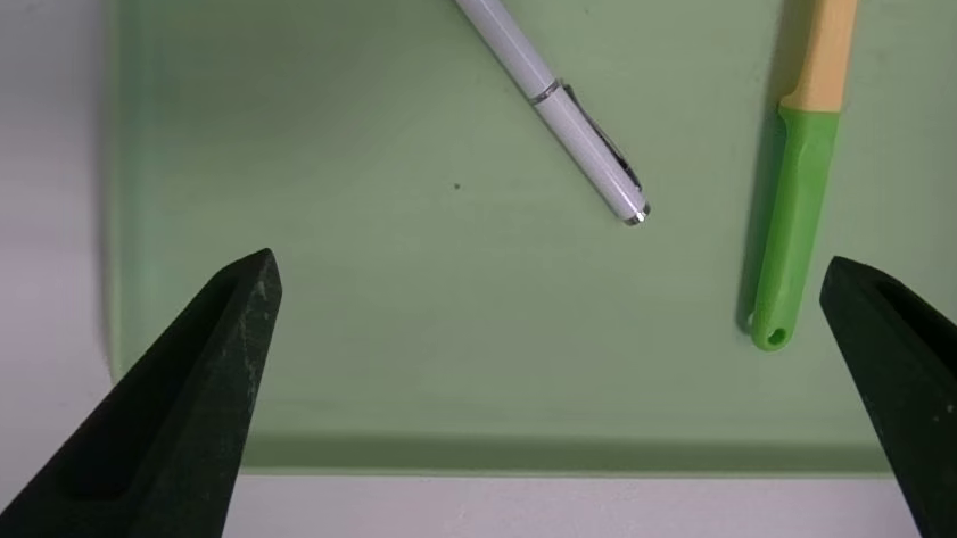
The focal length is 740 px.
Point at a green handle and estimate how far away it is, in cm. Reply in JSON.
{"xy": [808, 123], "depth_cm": 21.1}
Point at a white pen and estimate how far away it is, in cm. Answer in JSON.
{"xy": [551, 94], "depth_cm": 19.9}
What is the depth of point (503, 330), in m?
0.227
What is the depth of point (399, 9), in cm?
19.1
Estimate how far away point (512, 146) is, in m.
0.209
